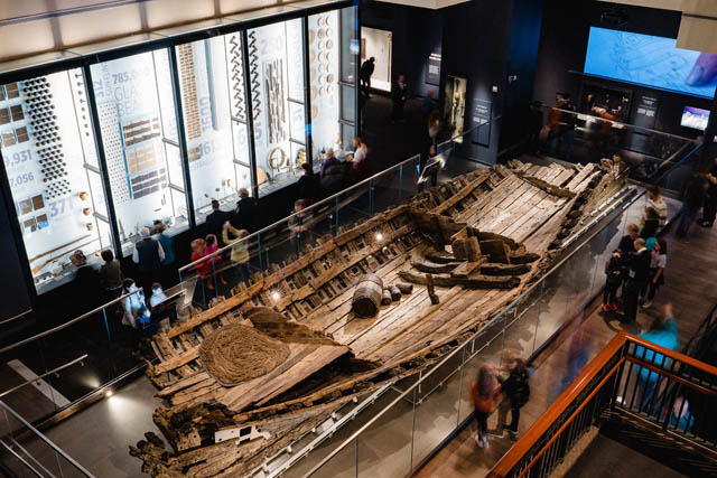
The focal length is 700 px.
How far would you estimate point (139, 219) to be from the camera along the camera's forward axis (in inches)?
456

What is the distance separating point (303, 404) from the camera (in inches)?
292

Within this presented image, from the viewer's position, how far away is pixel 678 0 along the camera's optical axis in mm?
12367

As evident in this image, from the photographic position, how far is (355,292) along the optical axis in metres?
9.42

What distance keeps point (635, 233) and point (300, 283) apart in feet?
16.9

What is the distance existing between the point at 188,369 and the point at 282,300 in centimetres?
161

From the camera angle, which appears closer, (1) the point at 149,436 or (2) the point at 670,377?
(2) the point at 670,377

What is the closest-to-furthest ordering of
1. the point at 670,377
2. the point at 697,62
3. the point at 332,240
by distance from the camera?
1. the point at 670,377
2. the point at 332,240
3. the point at 697,62

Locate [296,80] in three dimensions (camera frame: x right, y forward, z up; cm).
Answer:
(-120, 1351, 306)

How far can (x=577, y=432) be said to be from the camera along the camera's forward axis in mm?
6262

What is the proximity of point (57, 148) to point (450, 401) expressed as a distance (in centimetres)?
667

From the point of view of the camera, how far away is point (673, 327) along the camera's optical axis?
10664 millimetres

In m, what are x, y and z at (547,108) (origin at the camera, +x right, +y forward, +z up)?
(4.47, 16.64, 3.11)

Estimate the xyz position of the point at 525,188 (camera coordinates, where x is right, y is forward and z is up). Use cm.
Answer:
(305, 1278, 92)

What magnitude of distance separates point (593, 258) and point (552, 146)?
5544 mm

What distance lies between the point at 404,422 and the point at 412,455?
42cm

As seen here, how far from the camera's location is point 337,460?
7.02 metres

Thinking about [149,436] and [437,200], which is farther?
[437,200]

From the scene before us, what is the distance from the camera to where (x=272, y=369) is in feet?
24.9

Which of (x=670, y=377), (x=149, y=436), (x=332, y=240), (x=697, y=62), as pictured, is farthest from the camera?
(x=697, y=62)

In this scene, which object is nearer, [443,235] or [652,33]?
[443,235]

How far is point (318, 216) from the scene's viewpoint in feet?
37.8

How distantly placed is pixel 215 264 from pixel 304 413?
3.33 meters
